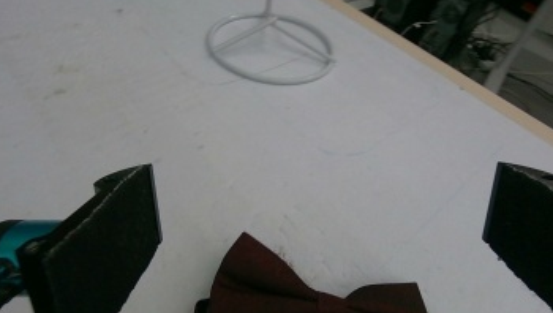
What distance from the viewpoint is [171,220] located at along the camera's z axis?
22.0cm

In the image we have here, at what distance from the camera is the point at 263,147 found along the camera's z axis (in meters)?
0.274

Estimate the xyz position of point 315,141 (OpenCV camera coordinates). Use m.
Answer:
(0.032, -0.012, 0.287)

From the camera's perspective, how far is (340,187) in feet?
0.844

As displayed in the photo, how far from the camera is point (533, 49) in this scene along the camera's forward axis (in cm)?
215.9

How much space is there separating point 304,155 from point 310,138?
21 millimetres

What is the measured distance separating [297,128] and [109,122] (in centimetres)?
14.9

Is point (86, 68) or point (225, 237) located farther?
point (86, 68)

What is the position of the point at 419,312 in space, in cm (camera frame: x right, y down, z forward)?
(7.9, 8.6, 18.5)

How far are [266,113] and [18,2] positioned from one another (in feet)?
0.962

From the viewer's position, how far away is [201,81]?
1.046 ft

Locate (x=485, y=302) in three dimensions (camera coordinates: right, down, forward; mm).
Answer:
(130, 91, 207)

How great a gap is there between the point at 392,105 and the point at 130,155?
24.2 centimetres

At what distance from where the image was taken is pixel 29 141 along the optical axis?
24.5 cm

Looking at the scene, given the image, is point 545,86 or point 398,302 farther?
point 545,86

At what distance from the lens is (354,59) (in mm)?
384

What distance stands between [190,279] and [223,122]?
0.134m

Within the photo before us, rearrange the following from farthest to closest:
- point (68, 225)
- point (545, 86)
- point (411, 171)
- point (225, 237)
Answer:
point (545, 86), point (411, 171), point (225, 237), point (68, 225)

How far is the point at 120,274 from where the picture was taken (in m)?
0.073

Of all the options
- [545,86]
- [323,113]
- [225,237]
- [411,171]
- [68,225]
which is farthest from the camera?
[545,86]

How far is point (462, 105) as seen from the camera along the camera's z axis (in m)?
0.353

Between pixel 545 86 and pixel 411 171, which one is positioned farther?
pixel 545 86

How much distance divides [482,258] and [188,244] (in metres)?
0.196
